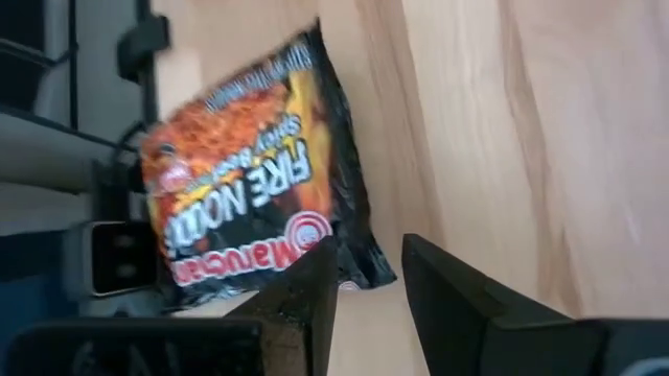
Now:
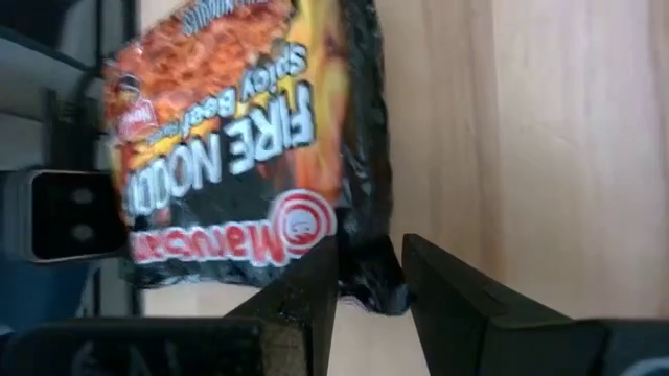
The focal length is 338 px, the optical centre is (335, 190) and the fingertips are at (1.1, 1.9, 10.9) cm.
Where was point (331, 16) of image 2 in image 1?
[314, 95]
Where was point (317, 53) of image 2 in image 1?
[307, 119]
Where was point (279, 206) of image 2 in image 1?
[291, 224]
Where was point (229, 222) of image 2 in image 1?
[255, 241]
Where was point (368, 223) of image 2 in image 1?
[354, 230]
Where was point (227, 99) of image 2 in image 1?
[246, 155]
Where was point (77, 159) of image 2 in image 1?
[118, 213]
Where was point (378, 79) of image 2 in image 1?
[350, 134]
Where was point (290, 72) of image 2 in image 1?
[290, 133]
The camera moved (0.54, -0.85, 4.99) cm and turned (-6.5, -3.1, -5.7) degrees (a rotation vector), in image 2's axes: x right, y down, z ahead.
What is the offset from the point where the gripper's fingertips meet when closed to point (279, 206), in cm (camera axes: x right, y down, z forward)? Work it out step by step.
Match in image 1: (291, 224)
Lens distortion: small
Corrected for the turn = (291, 224) rotated by (6.5, 3.1, 5.7) degrees = (308, 182)
Parallax in x = 308 - 279 = 29 px
Pixels from centre = 308 - 335 = -27 px
Depth = (focal length * move right - pixels from centre * move ahead) / parallax = (338 * 0.54 - (-27) * 4.99) / 29 = (182.52 - (-134.73)) / 29 = 317.25 / 29 = 10.9 cm
Right of the camera = (x - centre x) * depth / focal length = (279 - 335) * 10.9 / 338 = -1.8 cm
Down from the camera = (y - centre y) * depth / focal length = (206 - 190) * 10.9 / 338 = 0.5 cm
From the fingertips = (right, down, depth) - fingertips = (-1.8, 0.5, 10.9) - (1.1, 1.9, 10.9) = (-2.9, -1.4, 0.0) cm
Between the fingers? maybe
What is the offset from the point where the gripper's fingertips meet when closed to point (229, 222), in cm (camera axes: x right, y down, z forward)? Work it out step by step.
Match in image 1: (255, 241)
Lens distortion: small
Corrected for the turn = (255, 241) rotated by (6.5, 3.1, 5.7) degrees = (272, 195)
Parallax in x = 272 - 229 = 43 px
Pixels from centre = 272 - 335 = -63 px
Depth = (focal length * move right - pixels from centre * move ahead) / parallax = (338 * 0.54 - (-63) * 4.99) / 43 = (182.52 - (-314.37)) / 43 = 496.89 / 43 = 11.6 cm
Right of the camera = (x - centre x) * depth / focal length = (229 - 335) * 11.6 / 338 = -3.6 cm
Down from the camera = (y - centre y) * depth / focal length = (222 - 190) * 11.6 / 338 = 1.1 cm
From the fingertips = (right, down, depth) - fingertips = (-3.6, 1.1, 11.6) - (1.1, 1.9, 10.9) = (-4.7, -0.8, 0.7) cm
Between the fingers? maybe
